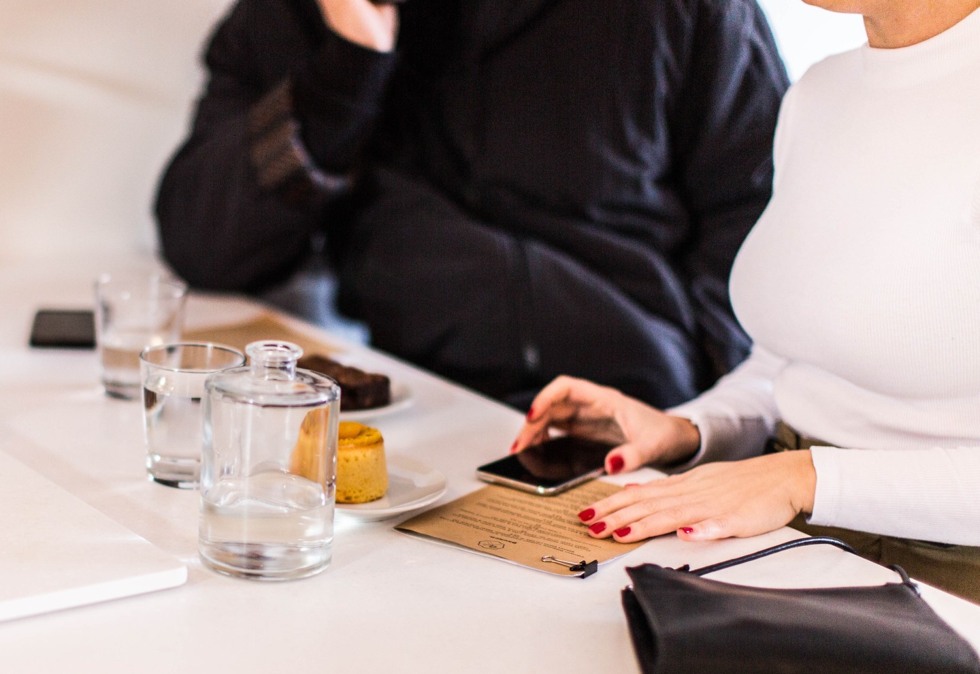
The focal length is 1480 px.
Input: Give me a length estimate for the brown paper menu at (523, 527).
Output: 18.4 centimeters.
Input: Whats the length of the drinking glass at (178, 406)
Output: 11.1 centimeters.
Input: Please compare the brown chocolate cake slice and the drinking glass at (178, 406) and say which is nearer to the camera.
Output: The drinking glass.
